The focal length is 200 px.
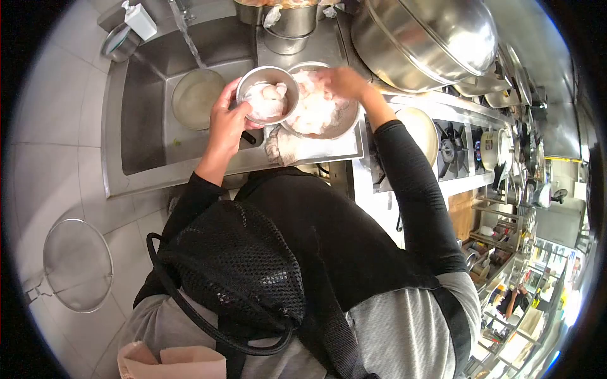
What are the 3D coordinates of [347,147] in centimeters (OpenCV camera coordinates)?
(12.9, -13.6, 57.0)

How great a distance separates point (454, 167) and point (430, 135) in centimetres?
33.1

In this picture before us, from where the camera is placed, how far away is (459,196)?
173.5 centimetres

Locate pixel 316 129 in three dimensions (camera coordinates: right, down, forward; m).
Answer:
(0.031, -0.164, 0.490)

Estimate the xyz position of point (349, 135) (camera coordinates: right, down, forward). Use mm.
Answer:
(136, -172, 563)

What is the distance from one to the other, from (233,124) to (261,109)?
0.333 feet

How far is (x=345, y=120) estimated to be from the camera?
501 mm

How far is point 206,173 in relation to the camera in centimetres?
30.1

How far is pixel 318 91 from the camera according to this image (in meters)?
0.473

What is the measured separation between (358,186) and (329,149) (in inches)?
8.53

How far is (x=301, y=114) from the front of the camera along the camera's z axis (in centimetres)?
46.8

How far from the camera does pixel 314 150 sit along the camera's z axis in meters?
0.538

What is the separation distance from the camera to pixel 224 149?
30.3cm

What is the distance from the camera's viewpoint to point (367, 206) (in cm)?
70.5

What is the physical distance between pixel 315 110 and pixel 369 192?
37.8 cm

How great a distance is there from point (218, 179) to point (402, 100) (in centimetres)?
95.0

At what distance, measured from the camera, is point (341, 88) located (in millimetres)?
367

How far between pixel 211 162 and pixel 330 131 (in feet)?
1.057
